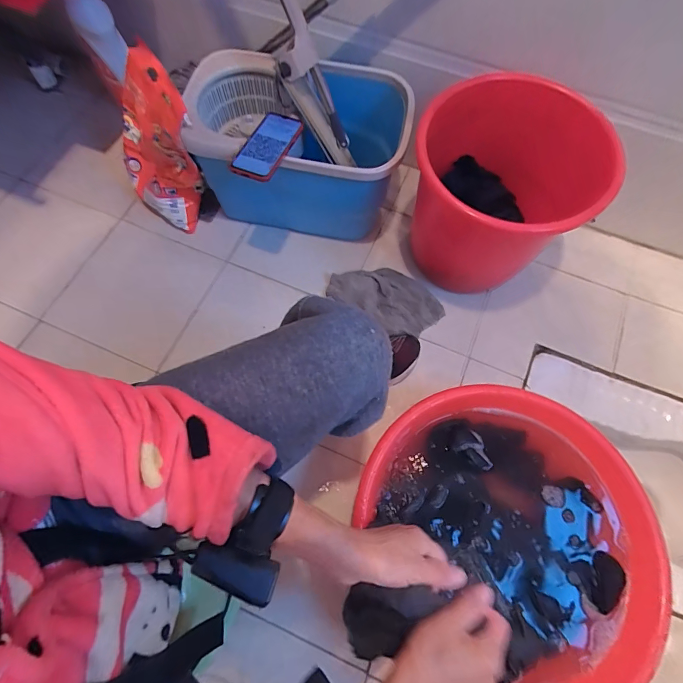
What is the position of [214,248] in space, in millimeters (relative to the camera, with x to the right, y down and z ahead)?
(-320, -236, 982)

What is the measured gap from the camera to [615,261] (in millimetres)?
957

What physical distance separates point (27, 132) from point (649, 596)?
1.691 metres

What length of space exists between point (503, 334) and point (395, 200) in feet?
1.493

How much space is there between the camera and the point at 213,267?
0.965 m

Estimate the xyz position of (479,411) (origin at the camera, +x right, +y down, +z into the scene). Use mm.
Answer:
(252, 129, 712)

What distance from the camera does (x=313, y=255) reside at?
0.951 metres

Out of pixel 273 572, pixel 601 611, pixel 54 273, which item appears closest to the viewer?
pixel 273 572

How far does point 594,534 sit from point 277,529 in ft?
1.892

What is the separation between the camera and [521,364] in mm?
878

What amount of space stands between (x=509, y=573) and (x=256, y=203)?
0.878 metres

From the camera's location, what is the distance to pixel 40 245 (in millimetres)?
985

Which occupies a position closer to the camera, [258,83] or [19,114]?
[258,83]

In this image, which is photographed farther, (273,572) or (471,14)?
(471,14)

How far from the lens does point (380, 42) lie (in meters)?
0.826

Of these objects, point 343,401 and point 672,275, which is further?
point 672,275

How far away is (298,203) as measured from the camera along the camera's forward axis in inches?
34.30

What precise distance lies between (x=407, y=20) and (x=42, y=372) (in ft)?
2.921

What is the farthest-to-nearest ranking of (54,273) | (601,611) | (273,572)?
(54,273) > (601,611) > (273,572)

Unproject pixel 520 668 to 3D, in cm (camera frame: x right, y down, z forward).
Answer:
(25.4, 46.3, 55.0)

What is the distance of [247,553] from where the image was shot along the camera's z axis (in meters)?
0.325

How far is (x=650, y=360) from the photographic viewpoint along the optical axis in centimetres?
88.7

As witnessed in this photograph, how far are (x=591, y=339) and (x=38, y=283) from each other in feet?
4.346
